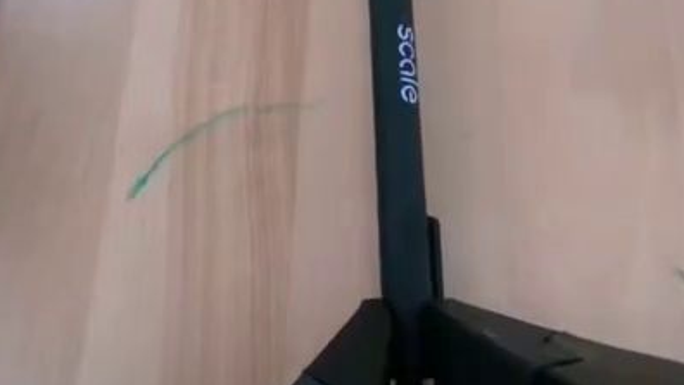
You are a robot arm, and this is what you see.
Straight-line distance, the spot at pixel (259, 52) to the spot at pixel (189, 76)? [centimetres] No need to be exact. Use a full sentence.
The distance from the spot at pixel (259, 52) to the spot at pixel (189, 76) is 2 cm.
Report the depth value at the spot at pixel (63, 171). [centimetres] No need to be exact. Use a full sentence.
The spot at pixel (63, 171) appears at a camera distance of 14 cm.
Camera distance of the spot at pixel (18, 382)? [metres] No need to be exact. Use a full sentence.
The camera is separated from the spot at pixel (18, 382) by 0.13 m.
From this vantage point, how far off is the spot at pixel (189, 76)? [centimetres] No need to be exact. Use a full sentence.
The z-distance from the camera to the spot at pixel (189, 76) is 15 cm.
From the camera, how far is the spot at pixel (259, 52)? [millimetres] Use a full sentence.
The estimated depth of the spot at pixel (259, 52) from the camera is 145 mm.
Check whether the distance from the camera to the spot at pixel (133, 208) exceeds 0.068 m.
Yes.
